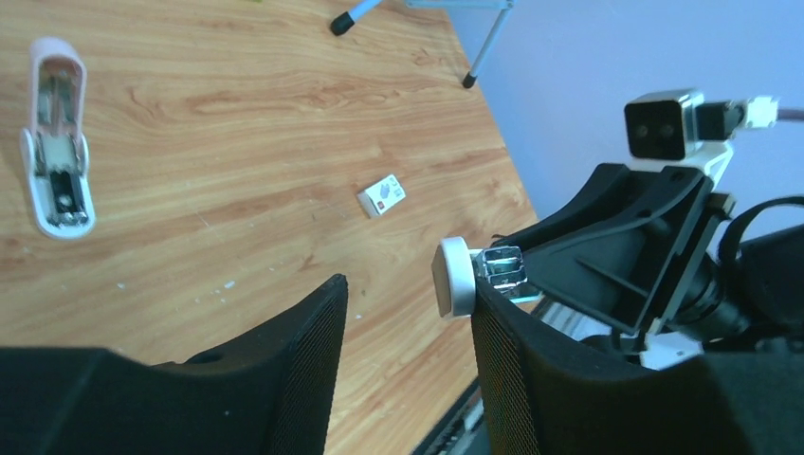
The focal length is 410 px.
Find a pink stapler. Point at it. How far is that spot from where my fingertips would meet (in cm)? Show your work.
Where the fingertips would meet: at (407, 282), depth ≈ 14.9 cm
Pink stapler: at (58, 143), depth ≈ 24.2 cm
Ahead = object depth - fingertip depth = 24.2 - 14.9 = 9.3 cm
Right of the fingertips ≈ -20.9 cm
Down from the fingertips ≈ -7.1 cm
Distance = √(ahead² + right² + down²) = √(9.3² + (-20.9)² + (-7.1)²) = 24.0 cm
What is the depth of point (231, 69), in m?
0.373
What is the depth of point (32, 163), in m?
0.231
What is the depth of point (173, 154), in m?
0.311
